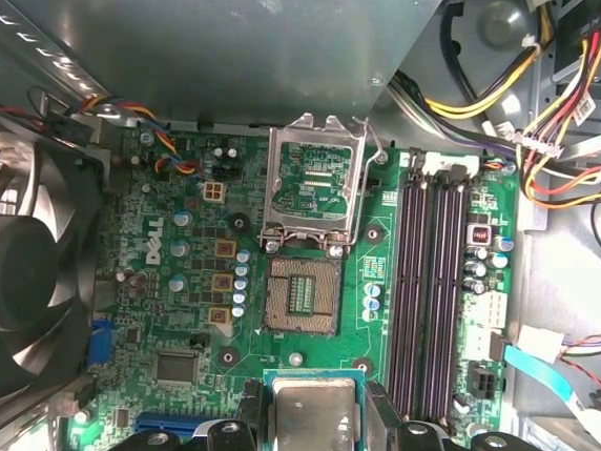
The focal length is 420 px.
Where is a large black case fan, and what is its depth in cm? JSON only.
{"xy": [6, 287], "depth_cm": 12.5}
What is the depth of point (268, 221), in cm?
22.7
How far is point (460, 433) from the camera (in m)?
0.229
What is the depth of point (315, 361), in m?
0.232
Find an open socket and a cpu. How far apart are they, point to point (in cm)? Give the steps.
Open socket: pixel (305, 294), depth ≈ 22.9 cm
Cpu: pixel (312, 422), depth ≈ 15.3 cm
Offset across the image ≈ 3.7 cm
Depth offset = 22.9 - 15.3 = 7.6 cm
Distance = sqrt(offset across the image^2 + depth offset^2) = sqrt(3.7^2 + 7.6^2) = 8.5 cm
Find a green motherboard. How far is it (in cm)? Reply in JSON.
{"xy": [190, 309], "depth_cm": 23.1}
